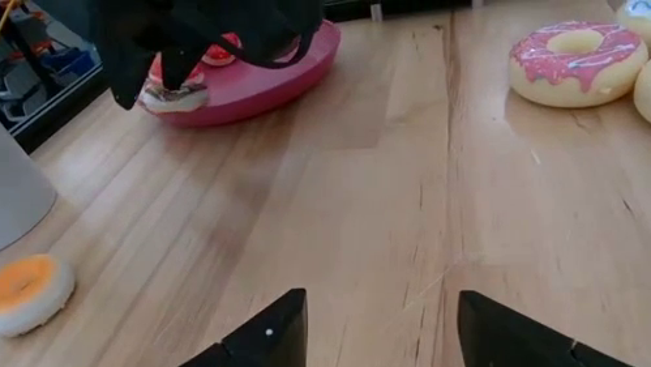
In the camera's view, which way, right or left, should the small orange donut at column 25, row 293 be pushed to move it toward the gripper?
Right.

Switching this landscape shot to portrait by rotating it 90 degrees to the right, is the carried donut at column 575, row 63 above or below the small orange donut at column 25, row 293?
Below.

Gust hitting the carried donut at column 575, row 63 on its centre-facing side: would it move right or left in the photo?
Right.

